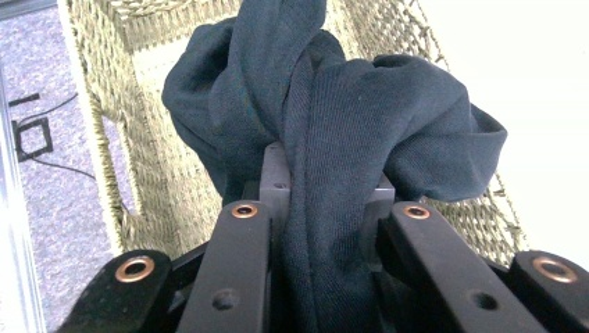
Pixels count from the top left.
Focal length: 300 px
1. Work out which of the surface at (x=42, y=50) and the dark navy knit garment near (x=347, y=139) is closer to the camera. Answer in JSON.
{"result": "dark navy knit garment near (x=347, y=139)"}
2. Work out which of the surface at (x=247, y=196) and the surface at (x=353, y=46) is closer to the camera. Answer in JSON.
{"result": "surface at (x=247, y=196)"}
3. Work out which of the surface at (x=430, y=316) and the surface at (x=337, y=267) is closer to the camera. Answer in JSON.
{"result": "surface at (x=430, y=316)"}
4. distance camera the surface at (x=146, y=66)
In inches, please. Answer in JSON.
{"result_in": 13.0}
